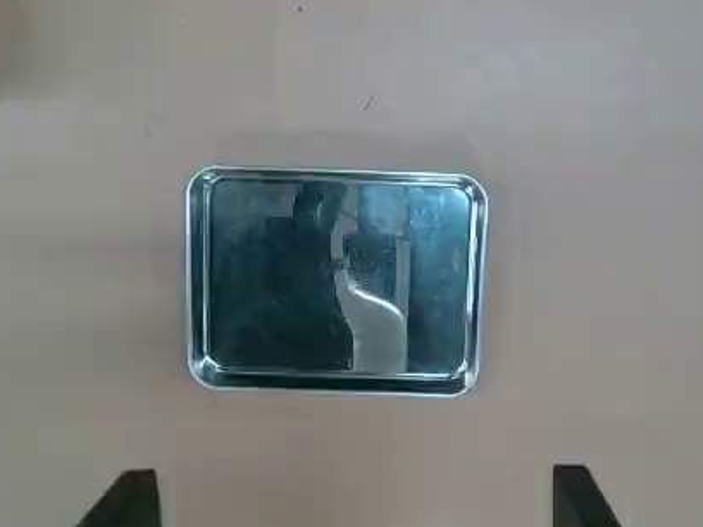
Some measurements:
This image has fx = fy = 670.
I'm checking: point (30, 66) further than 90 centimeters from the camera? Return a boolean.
false
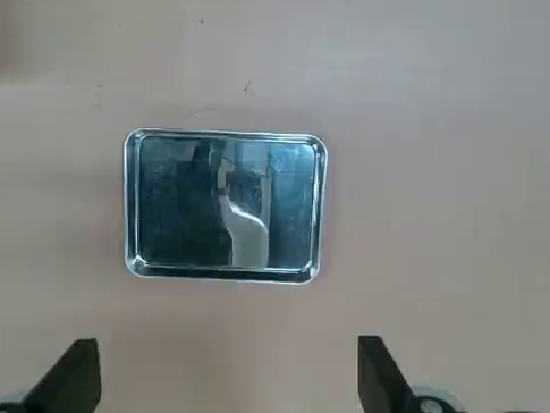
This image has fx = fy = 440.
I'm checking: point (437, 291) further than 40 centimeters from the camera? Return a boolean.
true
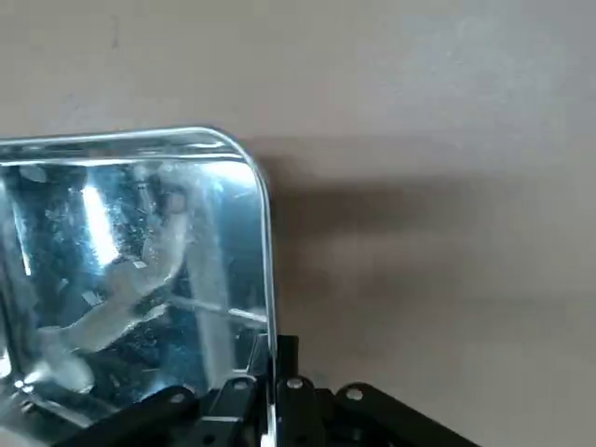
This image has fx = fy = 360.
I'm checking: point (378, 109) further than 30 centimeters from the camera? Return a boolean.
false
